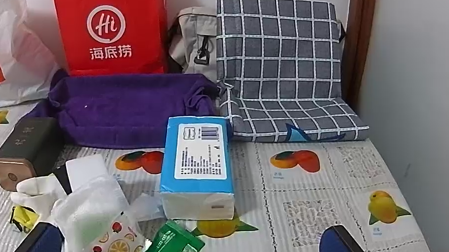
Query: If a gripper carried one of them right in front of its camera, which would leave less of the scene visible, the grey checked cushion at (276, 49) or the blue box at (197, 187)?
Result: the grey checked cushion
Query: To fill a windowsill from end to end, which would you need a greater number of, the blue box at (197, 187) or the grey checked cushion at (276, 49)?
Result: the blue box
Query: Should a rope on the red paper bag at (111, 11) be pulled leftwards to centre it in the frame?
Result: no
